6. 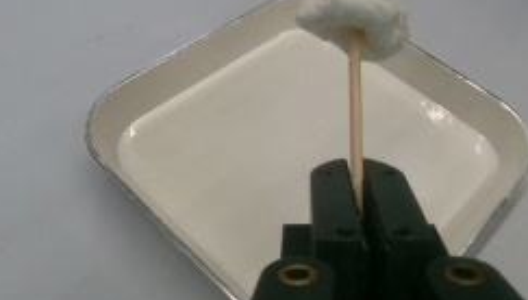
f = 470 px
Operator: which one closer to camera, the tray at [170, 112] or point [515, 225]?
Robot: Point [515, 225].
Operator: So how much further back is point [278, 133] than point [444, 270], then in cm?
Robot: 14.8 centimetres.
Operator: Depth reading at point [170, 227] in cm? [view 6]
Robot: 16.9 centimetres.
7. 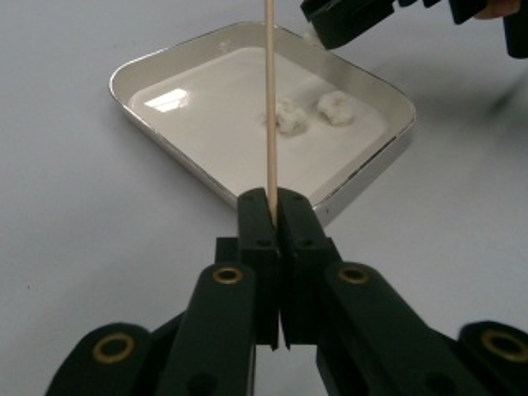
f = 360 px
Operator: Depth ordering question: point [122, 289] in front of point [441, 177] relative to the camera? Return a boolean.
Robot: True
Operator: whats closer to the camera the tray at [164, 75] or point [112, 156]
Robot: Point [112, 156].
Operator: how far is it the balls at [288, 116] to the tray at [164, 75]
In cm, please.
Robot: 9.2 centimetres.
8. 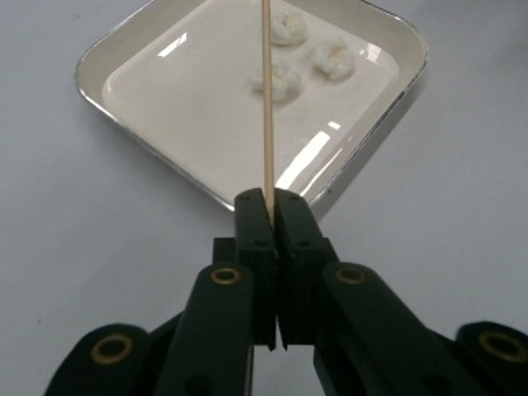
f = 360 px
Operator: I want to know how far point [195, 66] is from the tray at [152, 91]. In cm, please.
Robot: 3.0 centimetres.
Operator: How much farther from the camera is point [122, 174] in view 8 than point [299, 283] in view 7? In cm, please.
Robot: 10.1 centimetres.
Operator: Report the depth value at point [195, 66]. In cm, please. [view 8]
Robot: 20.9 centimetres.
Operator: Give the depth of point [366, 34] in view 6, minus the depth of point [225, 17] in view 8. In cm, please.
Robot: -10.0 centimetres.
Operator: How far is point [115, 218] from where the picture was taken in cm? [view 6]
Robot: 18.9 centimetres.
